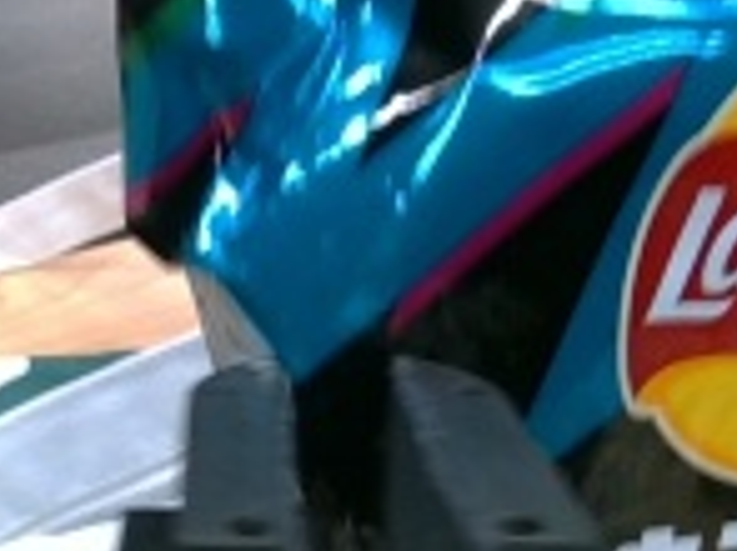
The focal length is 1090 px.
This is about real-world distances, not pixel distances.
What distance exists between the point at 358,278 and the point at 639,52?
33 mm

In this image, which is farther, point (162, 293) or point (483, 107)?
point (162, 293)

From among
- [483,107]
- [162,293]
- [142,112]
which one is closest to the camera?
[483,107]

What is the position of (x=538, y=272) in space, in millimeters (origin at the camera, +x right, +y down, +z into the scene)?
(17, 0, 115)

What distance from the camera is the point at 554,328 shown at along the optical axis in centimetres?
12.0

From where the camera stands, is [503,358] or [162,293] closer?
[503,358]

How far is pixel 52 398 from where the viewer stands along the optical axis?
0.736ft

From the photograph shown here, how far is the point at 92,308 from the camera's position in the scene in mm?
360

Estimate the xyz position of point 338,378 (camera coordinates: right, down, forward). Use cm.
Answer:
(-0.3, 1.1, 11.4)

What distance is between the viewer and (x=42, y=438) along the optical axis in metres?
0.224

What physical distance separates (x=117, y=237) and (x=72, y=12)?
166.6cm

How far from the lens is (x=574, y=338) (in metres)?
0.122

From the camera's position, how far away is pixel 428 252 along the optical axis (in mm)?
110

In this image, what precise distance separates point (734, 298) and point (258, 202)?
5.4 cm

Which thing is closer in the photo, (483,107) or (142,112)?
(483,107)

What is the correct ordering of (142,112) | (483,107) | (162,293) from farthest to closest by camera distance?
1. (162,293)
2. (142,112)
3. (483,107)

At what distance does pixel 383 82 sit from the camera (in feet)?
0.360

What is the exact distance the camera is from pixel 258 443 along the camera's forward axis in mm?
91

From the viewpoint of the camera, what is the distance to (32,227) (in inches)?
14.38

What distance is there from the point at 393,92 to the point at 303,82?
11mm

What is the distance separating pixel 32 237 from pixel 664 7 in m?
0.296

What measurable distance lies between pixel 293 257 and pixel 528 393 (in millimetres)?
32

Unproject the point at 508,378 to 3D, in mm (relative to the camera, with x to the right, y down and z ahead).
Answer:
(15, 11, 122)
